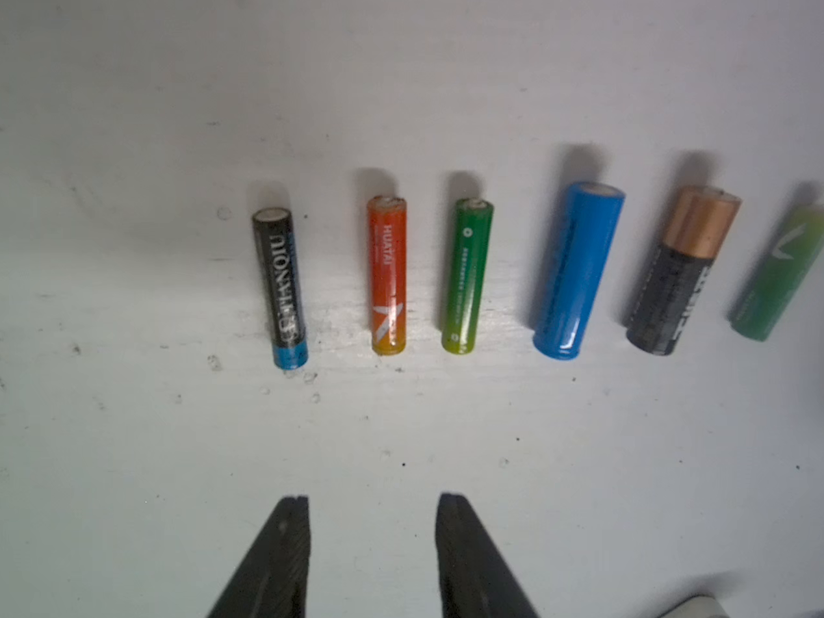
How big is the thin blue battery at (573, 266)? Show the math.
Physical size ~ 4.9 cm
Edge pixels: (547, 355), (598, 183)
Size in pixels = sqrt((598 - 547)**2 + (355 - 183)**2) = 179 px
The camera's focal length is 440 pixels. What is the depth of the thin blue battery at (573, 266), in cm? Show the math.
Depth = focal length * physical size / size in pixels = 440 * 4.9 / 179 = 12.0 cm
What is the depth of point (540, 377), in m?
0.15
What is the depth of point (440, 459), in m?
0.16
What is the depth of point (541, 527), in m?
0.19
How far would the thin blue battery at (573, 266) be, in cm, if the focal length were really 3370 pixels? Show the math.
Depth = focal length * physical size / size in pixels = 3370 * 4.9 / 179 = 92.3 cm
